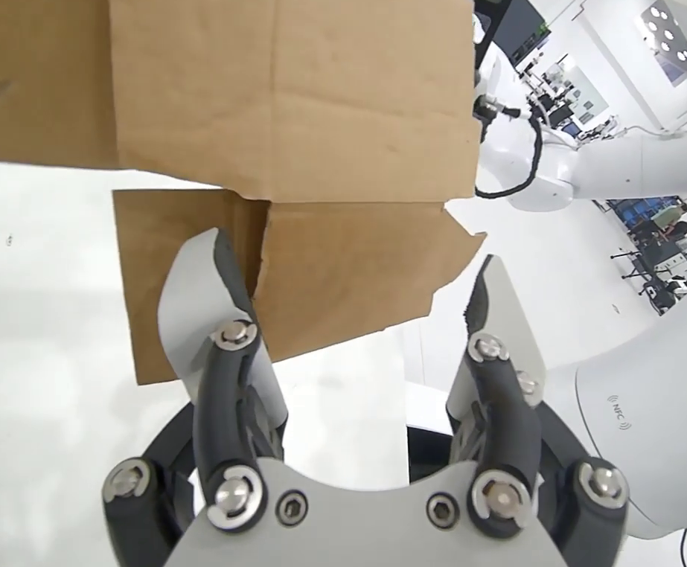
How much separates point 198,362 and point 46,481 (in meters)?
0.256

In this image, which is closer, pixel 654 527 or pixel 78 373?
pixel 78 373

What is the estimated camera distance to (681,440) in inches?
12.56

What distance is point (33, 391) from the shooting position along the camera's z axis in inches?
10.47

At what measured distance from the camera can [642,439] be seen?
348 mm

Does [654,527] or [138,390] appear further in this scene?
[654,527]

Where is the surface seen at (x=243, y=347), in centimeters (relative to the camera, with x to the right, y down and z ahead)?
(-2.3, 1.5, 8.5)

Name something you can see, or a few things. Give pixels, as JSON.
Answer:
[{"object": "carton", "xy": [196, 45]}]

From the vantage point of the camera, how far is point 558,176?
1.691 ft

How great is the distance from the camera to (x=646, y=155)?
1.523 ft

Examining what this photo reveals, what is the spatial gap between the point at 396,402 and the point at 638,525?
11.89 inches

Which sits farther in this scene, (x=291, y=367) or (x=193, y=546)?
(x=291, y=367)

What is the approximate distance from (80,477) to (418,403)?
2.606 feet

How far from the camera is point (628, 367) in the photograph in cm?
39.2

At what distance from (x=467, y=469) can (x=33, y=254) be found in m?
0.383

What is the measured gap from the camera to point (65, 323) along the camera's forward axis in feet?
0.982

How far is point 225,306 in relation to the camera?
9.2 centimetres

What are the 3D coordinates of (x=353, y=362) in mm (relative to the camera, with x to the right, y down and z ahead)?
(14, 100, 460)
